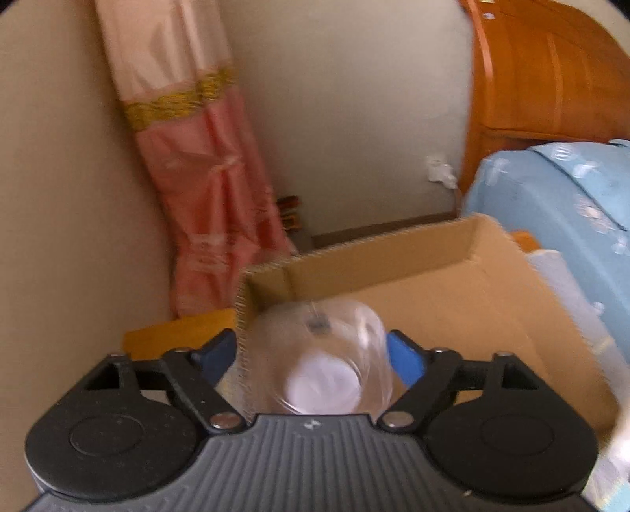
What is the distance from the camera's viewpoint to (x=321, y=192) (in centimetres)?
97.4

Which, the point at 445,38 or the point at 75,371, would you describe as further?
the point at 445,38

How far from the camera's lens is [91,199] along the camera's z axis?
340 millimetres

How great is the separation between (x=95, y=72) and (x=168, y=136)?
0.201 metres

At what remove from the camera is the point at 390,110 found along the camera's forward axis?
2.644ft

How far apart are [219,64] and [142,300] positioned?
45.3cm

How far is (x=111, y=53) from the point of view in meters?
0.304

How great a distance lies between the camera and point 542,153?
670 millimetres

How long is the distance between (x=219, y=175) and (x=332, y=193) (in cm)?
51.9

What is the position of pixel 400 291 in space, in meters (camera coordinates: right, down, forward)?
(0.089, 0.026, 0.286)

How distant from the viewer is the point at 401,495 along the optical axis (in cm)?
3.6

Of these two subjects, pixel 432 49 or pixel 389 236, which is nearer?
pixel 389 236

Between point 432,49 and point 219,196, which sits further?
point 432,49

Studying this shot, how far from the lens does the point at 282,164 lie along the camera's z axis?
875mm

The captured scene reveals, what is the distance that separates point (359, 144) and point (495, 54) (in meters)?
0.535

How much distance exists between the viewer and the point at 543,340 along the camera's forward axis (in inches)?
7.62

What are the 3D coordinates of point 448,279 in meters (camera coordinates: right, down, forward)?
(0.145, 0.015, 0.287)
